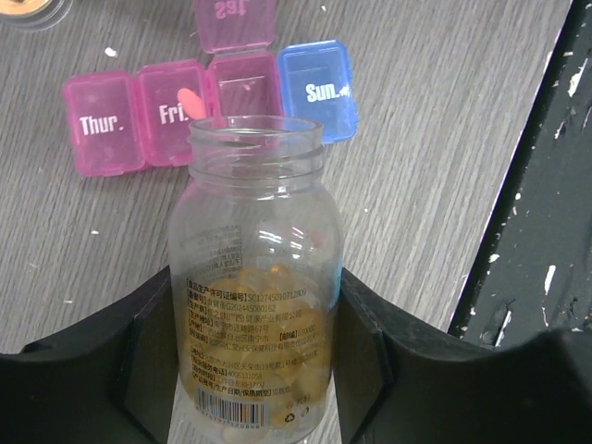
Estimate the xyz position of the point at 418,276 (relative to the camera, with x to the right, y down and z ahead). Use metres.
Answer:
(0.057, 0.026, 0.195)

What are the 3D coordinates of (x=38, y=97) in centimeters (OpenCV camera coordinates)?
(-11.5, -5.5, 16.7)

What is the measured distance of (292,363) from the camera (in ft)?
0.345

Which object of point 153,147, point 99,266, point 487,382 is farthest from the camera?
point 99,266

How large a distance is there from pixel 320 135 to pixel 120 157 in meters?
0.090

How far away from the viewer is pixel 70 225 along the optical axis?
0.173 m

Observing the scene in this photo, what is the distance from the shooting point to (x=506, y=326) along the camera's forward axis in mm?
201

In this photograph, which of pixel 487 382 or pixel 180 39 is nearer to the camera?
pixel 487 382

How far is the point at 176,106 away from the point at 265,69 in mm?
39

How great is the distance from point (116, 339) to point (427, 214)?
155mm

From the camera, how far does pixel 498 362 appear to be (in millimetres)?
45

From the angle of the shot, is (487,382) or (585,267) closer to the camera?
(487,382)

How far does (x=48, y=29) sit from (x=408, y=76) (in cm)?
16.2

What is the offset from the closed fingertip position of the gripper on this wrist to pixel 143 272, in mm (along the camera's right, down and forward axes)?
(-54, 5, 30)

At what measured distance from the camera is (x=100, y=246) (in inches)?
6.89

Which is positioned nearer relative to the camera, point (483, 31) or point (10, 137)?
point (10, 137)

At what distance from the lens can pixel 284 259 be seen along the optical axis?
0.096 metres

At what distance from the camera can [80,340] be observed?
72 millimetres

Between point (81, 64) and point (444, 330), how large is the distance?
8.19 inches

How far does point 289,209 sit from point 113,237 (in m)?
0.115

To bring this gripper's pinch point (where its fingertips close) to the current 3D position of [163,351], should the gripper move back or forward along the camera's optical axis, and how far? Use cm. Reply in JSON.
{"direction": "back", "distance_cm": 4.1}

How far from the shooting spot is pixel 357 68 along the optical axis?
0.184 meters

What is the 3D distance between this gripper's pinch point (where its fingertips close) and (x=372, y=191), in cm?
7.3

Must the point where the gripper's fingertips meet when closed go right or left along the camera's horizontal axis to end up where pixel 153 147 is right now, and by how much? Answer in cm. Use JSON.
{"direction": "left", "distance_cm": 4.0}

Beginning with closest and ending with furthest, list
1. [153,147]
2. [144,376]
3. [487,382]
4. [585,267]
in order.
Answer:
[487,382], [144,376], [153,147], [585,267]

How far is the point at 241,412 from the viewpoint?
0.346 ft

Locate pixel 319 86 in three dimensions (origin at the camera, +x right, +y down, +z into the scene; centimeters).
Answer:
(0.9, -5.4, 15.9)
